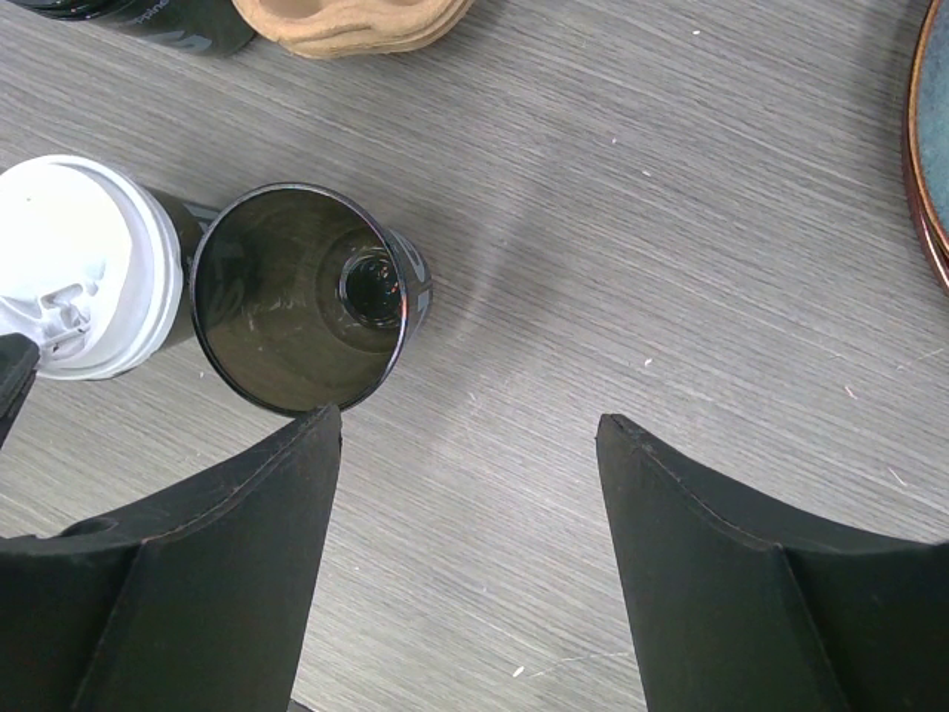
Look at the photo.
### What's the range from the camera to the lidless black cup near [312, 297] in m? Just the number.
0.302

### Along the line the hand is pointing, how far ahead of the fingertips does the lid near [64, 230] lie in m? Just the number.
0.096

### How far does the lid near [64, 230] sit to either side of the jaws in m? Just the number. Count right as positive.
-0.156

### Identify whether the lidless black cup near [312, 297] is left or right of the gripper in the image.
left

